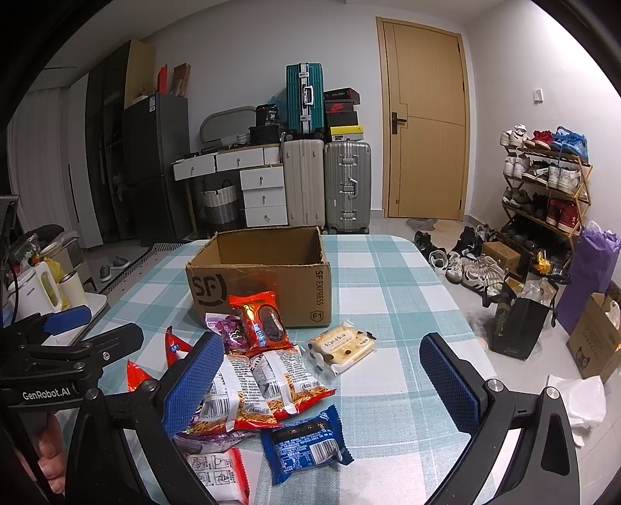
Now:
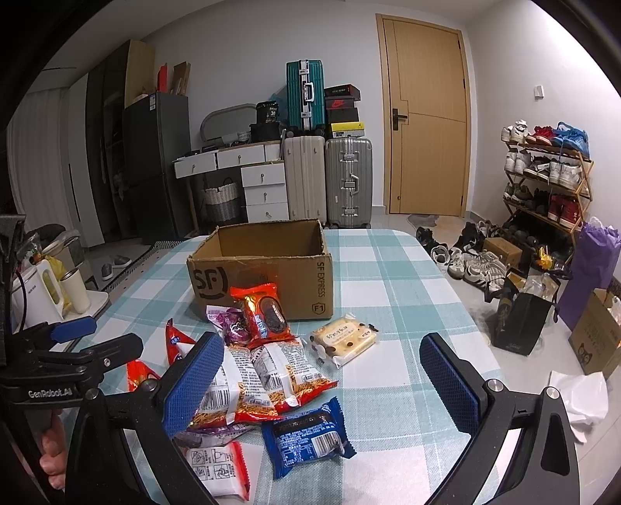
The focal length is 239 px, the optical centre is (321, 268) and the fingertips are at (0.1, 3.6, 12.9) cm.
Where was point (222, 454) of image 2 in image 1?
[222, 461]
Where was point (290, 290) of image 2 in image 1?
[288, 298]
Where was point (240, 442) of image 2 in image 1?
[239, 449]
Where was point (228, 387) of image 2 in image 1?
[227, 396]
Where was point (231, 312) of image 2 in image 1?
[230, 319]
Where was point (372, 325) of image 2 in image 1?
[369, 333]
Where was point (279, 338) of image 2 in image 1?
[277, 346]
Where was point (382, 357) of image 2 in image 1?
[380, 365]
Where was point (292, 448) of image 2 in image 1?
[291, 455]
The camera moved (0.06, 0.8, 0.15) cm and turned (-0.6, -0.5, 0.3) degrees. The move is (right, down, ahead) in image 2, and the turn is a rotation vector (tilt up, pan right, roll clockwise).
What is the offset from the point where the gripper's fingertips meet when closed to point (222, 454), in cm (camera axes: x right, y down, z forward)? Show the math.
Same point in image 1: (222, 461)
Lens distortion: too large to triangulate
Depth by eye ≈ 15.9 cm
Right of the camera ≈ -9.3 cm
Down from the camera ≈ 17.6 cm
Offset = (right, down, depth) - fingertips = (-9.3, 17.6, 15.9) - (0.1, 3.6, 12.9) = (-9.4, 14.0, 3.0) cm
Between the fingers? no
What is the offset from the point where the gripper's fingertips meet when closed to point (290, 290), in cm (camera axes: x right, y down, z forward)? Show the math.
Same point in image 1: (288, 298)
Lens distortion: small
Corrected for the turn = (288, 298) rotated by (0.6, 0.5, -0.3) degrees = (290, 296)
Disparity in y = 296 - 290 = 6 px, too small to triangulate
Depth by eye ≈ 34.4 cm
Right of the camera = (x - centre x) * depth / focal length = (290 - 321) * 34.4 / 239 = -4.5 cm
Down from the camera = (y - centre y) * depth / focal length = (290 - 268) * 34.4 / 239 = 3.2 cm
Offset = (right, down, depth) - fingertips = (-4.5, 3.2, 34.4) - (0.1, 3.6, 12.9) = (-4.6, -0.4, 21.5) cm
Between the fingers? no
